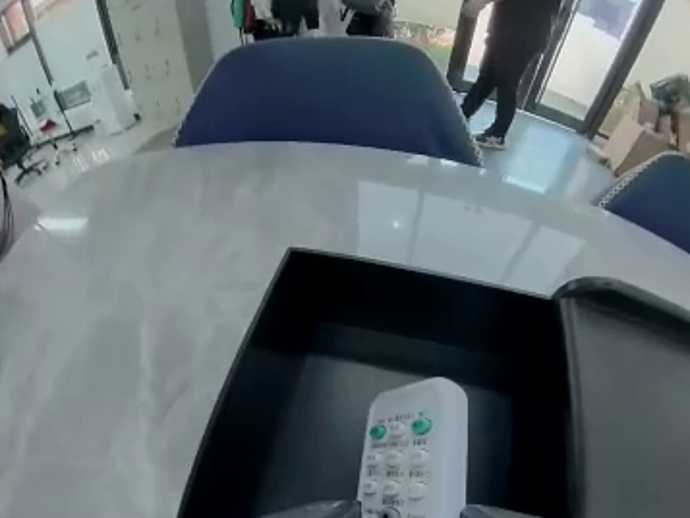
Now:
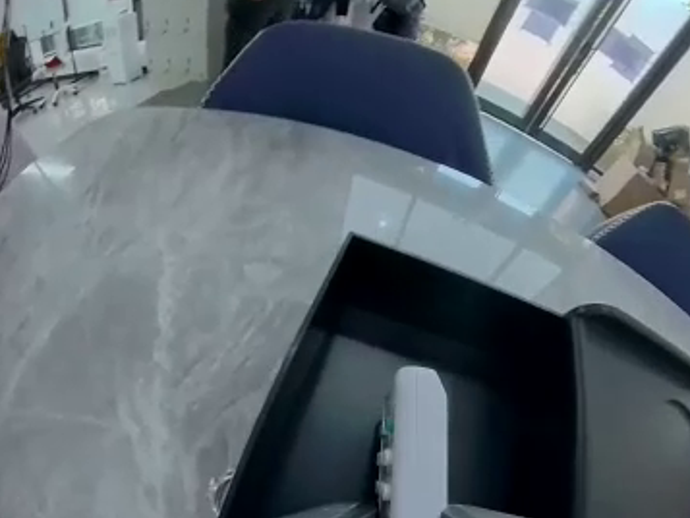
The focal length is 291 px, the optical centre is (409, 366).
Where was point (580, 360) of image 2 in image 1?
[573, 344]
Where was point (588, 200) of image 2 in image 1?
[599, 166]
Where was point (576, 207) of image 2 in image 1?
[588, 176]
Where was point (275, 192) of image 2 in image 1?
[245, 215]
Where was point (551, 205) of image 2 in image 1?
[563, 179]
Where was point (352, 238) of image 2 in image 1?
[292, 253]
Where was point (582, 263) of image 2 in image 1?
[588, 232]
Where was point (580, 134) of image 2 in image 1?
[578, 100]
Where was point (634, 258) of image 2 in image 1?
[649, 218]
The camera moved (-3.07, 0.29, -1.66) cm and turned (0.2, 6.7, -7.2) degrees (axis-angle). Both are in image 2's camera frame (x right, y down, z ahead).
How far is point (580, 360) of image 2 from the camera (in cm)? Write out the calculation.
Same point in image 1: (573, 344)
Lens distortion: too large to triangulate
Estimated depth ≈ 12.2 cm
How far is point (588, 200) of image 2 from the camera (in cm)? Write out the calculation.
Same point in image 1: (599, 166)
Lens distortion: too large to triangulate
Estimated depth ≈ 241.7 cm
